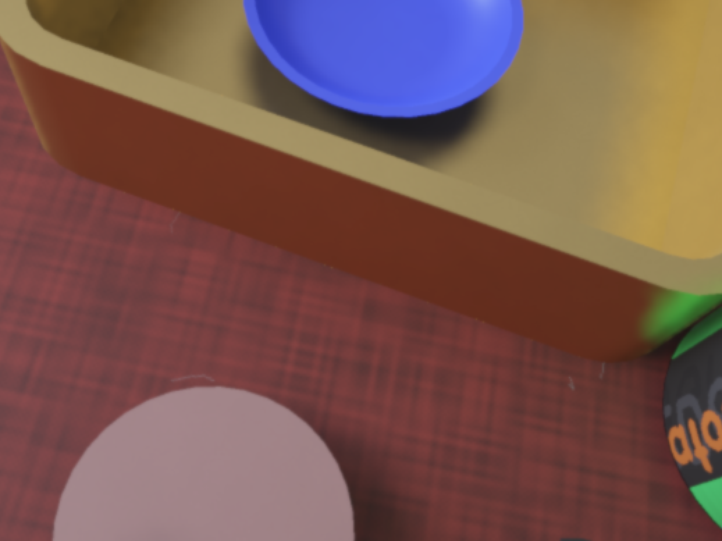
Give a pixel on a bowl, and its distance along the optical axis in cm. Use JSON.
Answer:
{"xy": [386, 27], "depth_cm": 22.4}

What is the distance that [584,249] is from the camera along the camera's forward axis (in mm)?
161

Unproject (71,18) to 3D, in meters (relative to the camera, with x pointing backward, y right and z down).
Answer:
(-0.195, -0.071, -0.062)

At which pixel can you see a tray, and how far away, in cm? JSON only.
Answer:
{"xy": [569, 130], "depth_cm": 22.3}

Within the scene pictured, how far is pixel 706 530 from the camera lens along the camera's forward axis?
18.4cm

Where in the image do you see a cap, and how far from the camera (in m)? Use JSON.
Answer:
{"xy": [203, 516], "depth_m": 0.147}

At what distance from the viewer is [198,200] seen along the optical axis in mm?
191

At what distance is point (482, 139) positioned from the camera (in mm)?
218

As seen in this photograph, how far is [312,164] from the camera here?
0.529ft

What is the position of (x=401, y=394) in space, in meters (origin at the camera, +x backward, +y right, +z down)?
(-0.188, 0.009, 0.029)

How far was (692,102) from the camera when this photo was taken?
0.231 meters

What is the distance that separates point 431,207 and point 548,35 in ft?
0.335

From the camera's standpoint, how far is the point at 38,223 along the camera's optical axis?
19.3cm

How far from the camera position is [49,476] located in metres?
0.169
